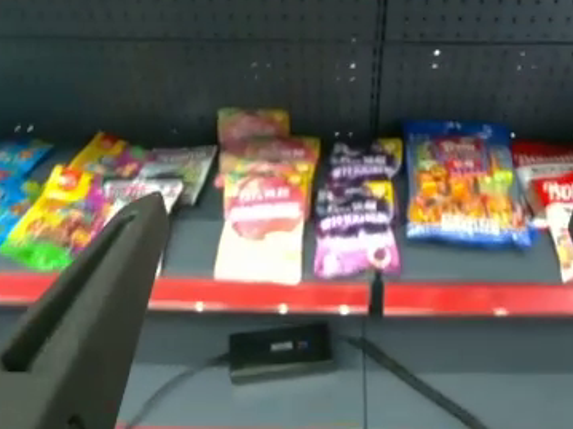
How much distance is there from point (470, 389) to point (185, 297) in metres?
0.565

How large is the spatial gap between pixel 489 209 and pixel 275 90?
353 mm

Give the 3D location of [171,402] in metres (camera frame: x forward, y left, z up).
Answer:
(0.939, 0.202, -0.336)

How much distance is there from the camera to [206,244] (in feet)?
2.294

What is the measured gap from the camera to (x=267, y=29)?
0.724m

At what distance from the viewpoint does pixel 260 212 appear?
0.685 m

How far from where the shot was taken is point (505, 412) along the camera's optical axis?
34.95 inches

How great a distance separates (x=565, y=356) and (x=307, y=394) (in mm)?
501

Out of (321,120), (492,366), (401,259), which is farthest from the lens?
(492,366)

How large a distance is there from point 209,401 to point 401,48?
2.194ft

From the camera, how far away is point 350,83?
2.522 feet

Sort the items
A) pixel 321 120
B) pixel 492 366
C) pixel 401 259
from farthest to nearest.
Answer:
pixel 492 366, pixel 321 120, pixel 401 259

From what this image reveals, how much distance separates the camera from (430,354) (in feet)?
3.183

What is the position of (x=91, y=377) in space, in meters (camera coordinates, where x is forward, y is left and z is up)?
(0.087, 0.031, -0.027)

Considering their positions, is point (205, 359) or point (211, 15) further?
point (205, 359)

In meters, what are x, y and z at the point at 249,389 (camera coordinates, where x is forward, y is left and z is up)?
(0.944, 0.064, -0.319)

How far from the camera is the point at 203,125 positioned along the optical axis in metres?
0.845

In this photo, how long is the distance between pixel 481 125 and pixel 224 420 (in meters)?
0.650

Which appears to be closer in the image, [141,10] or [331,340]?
[141,10]

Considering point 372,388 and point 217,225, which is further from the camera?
point 372,388

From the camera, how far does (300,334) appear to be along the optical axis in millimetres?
977

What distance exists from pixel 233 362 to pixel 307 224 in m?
0.371

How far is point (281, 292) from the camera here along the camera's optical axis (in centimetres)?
65.1
